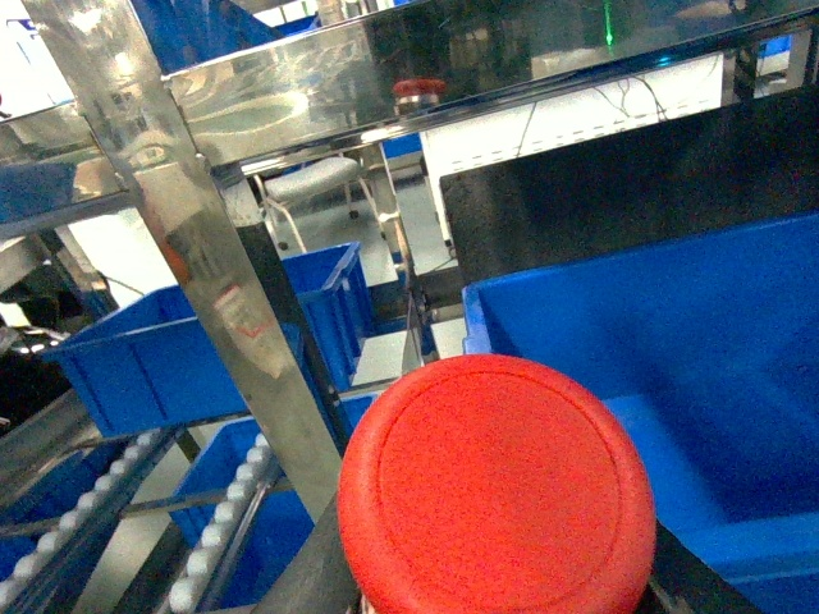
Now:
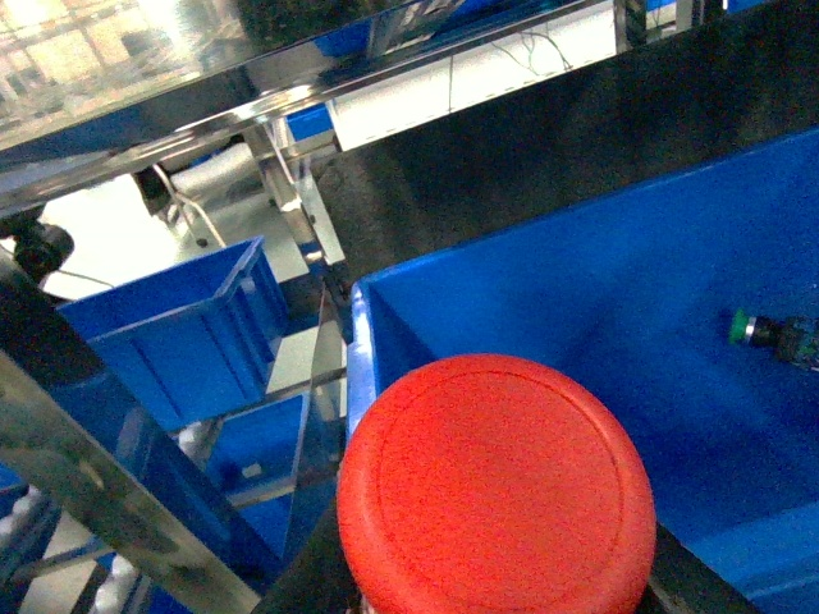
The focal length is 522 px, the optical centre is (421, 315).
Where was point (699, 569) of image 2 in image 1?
on the gripper
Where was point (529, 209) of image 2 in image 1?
[633, 237]
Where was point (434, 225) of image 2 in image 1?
[543, 243]
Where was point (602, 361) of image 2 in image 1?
[686, 390]
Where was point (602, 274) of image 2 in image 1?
[697, 305]
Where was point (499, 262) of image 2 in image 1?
[600, 283]
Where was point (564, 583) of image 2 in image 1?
on the gripper
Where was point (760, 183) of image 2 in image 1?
out of view
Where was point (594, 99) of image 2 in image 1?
[709, 142]
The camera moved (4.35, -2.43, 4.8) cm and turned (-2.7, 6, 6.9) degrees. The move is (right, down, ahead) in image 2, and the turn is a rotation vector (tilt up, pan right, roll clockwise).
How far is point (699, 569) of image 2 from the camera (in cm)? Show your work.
Match in image 1: it moves with the camera, so can't triangulate
Estimated depth ≈ 6.5 cm
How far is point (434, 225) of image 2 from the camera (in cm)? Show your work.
Match in image 1: (543, 243)
Lens distortion: small
Corrected for the turn = (543, 243) rotated by (2.7, -6, -6.9) degrees = (477, 209)
Shift in x = 477 − 434 = 43 px
Pixels from centre = 477 − 421 = 56 px
Depth = (focal length × move right − pixels from centre × move ahead) / shift = (522 × 4.35 − 56 × 4.8) / 43 = (2270.7 − 268.8) / 43 = 2001.9 / 43 = 46.6 cm
